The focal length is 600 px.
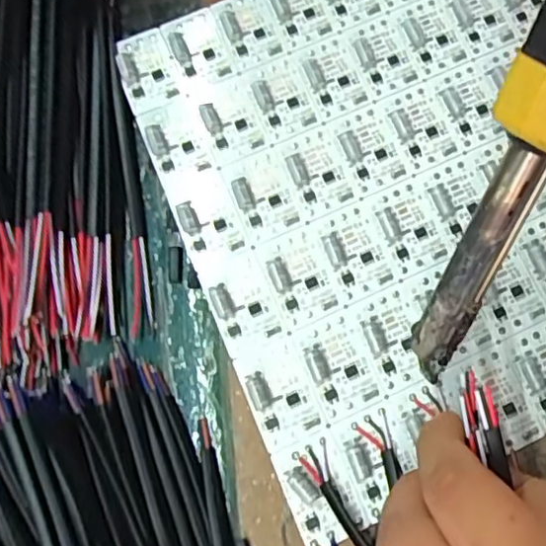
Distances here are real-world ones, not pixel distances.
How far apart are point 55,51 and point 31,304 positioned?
11.7 cm

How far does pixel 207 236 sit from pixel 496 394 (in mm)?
138

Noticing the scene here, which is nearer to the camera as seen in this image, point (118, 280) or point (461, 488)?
point (461, 488)

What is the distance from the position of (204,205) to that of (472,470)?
0.156 metres

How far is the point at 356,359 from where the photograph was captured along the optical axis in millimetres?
246

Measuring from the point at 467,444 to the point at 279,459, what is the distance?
0.081 m

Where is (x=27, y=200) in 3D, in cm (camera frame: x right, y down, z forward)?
(-9.9, -3.1, 26.9)

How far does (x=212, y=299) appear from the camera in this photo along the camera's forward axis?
258mm

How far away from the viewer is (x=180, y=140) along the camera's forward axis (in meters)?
0.279

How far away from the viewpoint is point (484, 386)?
0.235 meters

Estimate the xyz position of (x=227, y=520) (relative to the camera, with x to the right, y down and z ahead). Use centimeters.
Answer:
(-1.5, 9.5, 24.8)

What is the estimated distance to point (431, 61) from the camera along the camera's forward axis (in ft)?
0.868

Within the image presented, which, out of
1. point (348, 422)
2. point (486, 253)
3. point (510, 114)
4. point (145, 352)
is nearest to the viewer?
point (510, 114)

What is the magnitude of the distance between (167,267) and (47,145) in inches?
2.87

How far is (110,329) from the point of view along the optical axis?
0.270 m

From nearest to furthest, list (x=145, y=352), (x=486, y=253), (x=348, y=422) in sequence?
(x=486, y=253), (x=348, y=422), (x=145, y=352)

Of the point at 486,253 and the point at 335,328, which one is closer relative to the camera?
the point at 486,253

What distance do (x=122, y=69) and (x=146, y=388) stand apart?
0.467 ft

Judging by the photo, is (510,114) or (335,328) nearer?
(510,114)

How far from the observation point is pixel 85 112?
289 millimetres

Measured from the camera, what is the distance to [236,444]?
250mm

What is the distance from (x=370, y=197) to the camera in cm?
25.7

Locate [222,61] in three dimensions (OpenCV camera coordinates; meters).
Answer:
(-0.022, -0.100, 0.283)
